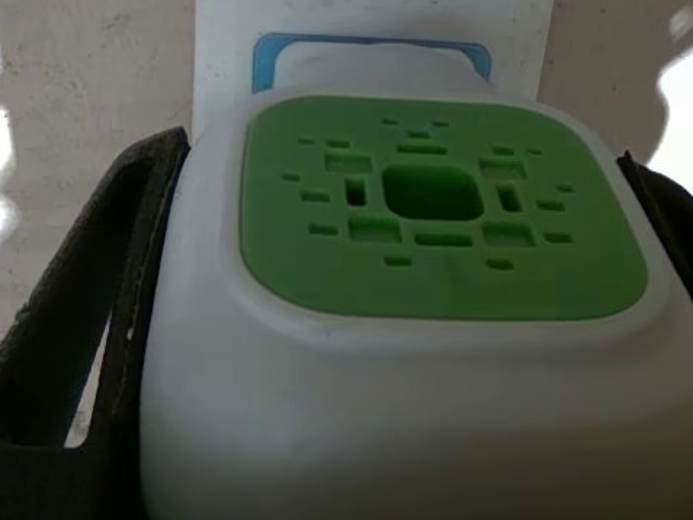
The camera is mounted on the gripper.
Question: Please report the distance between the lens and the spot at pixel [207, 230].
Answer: The camera is separated from the spot at pixel [207, 230] by 86 millimetres.

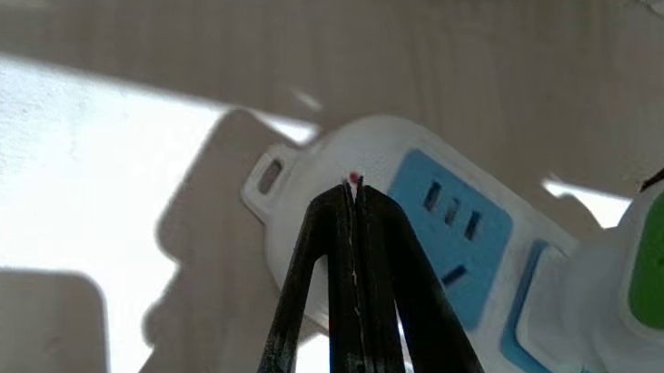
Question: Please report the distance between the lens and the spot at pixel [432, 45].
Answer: The camera is separated from the spot at pixel [432, 45] by 217 millimetres.

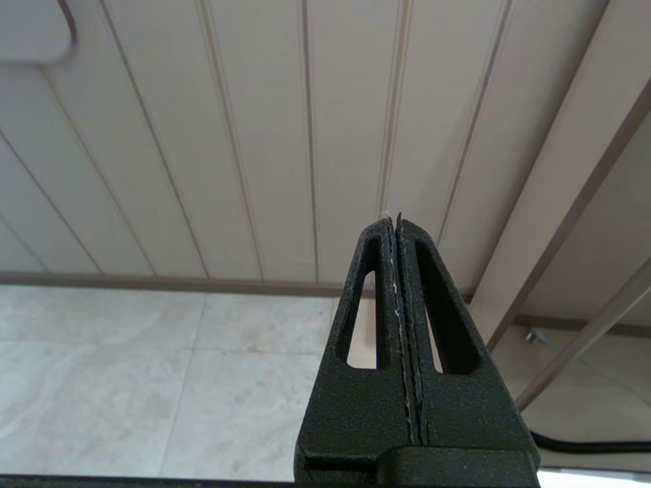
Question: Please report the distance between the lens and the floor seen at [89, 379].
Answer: The camera is separated from the floor seen at [89, 379] by 904 millimetres.

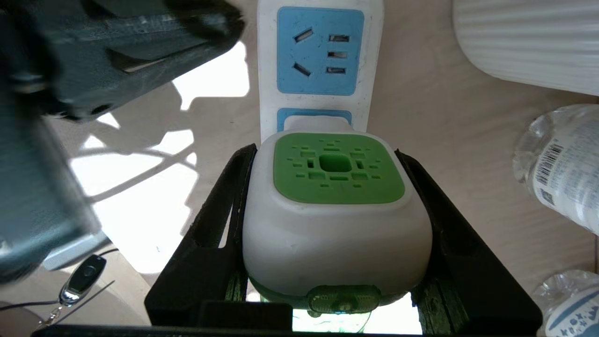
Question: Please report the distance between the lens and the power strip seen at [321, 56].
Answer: The camera is separated from the power strip seen at [321, 56] by 131 millimetres.

